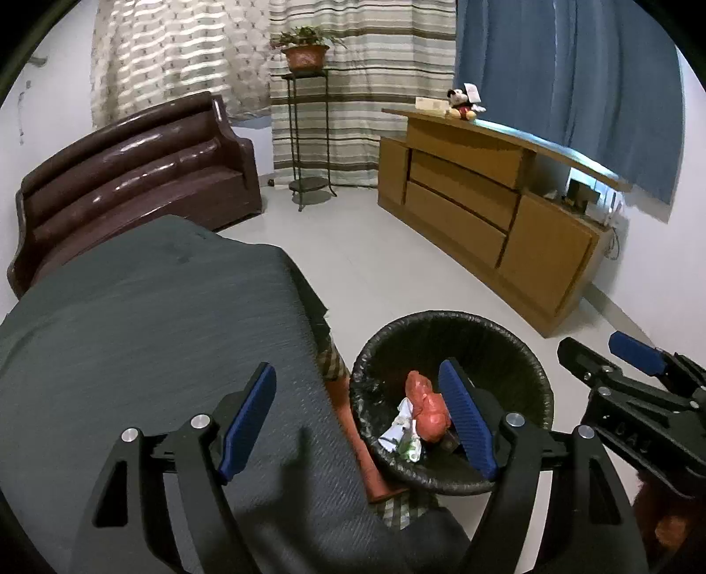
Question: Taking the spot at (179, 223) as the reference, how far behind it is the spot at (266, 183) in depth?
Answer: about 1706 mm

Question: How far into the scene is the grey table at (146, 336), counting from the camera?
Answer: about 192 mm

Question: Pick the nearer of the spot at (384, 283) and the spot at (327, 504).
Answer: the spot at (327, 504)

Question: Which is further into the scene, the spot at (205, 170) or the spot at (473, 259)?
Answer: the spot at (205, 170)

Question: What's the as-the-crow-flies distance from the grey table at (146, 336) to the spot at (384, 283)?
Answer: about 1029 mm

